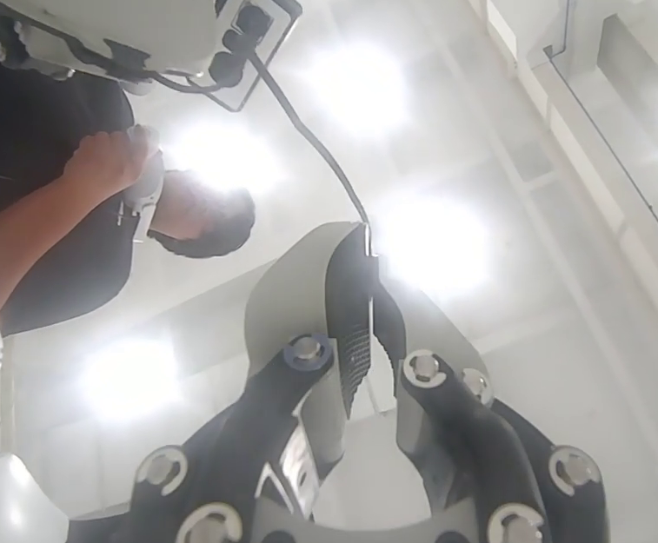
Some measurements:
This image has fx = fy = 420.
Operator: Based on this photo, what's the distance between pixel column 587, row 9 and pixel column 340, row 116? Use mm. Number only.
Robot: 3245
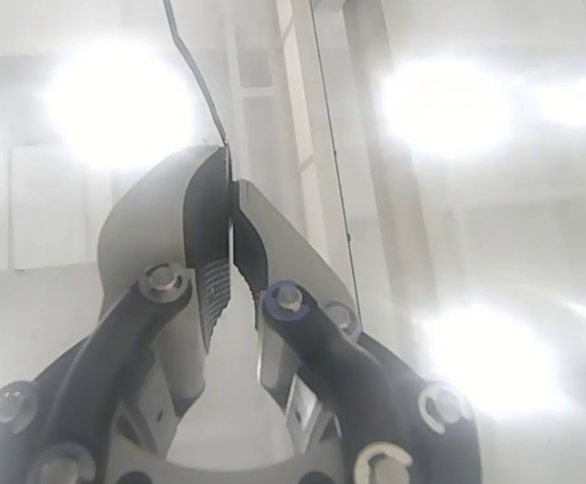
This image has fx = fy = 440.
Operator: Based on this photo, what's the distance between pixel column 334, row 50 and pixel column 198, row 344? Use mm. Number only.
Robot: 5810
